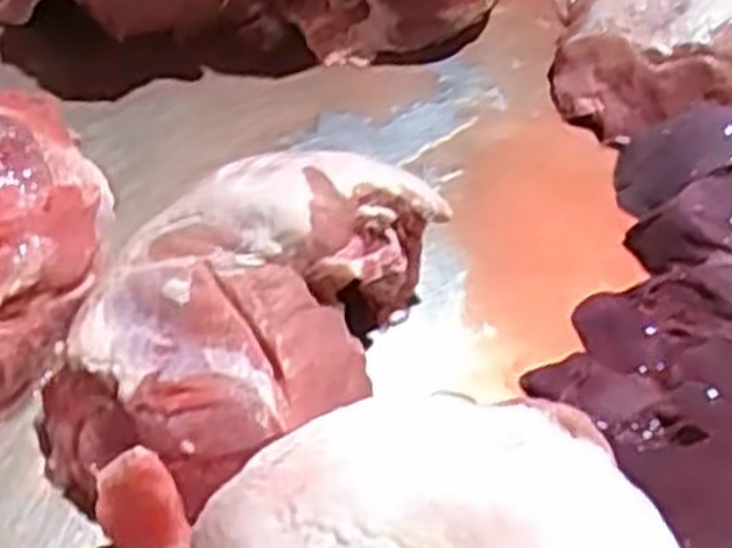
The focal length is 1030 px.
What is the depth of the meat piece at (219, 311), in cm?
63.0
